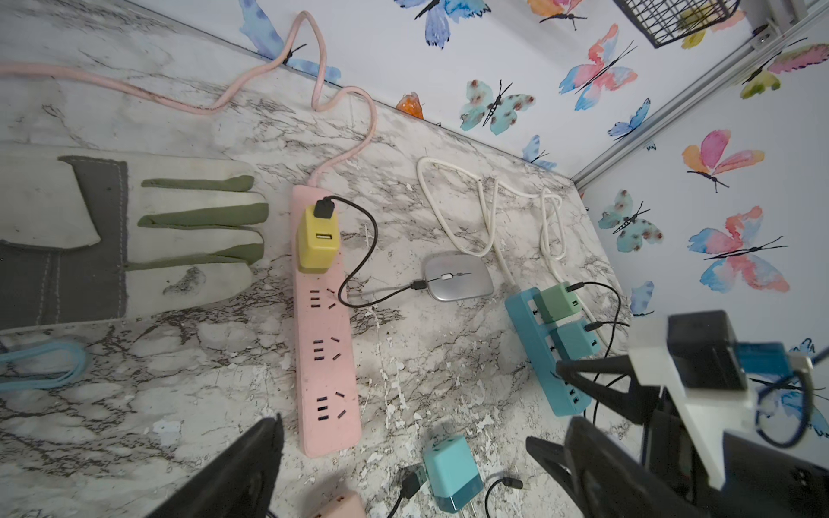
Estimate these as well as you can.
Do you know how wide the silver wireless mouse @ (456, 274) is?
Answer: about 5.9 cm
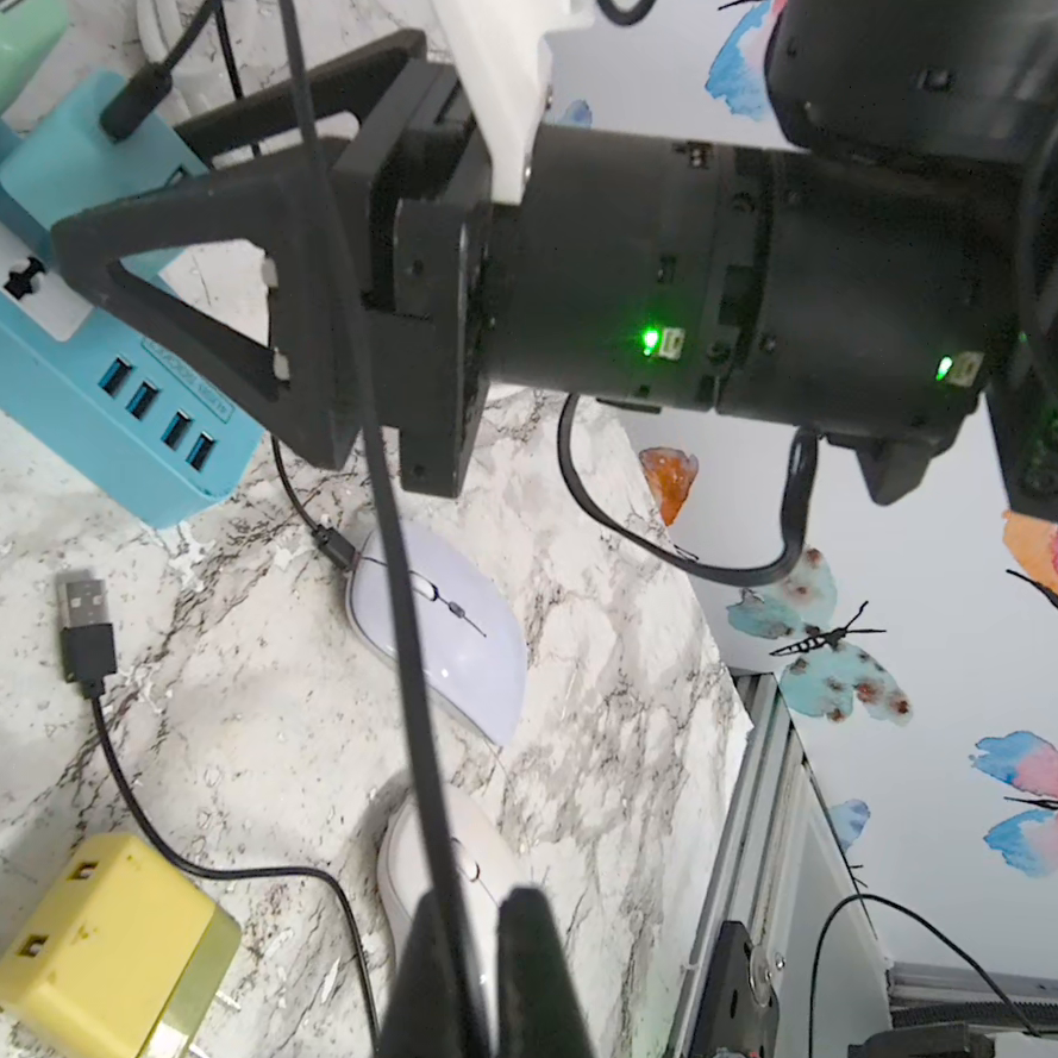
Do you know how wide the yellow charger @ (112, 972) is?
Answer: about 4.9 cm
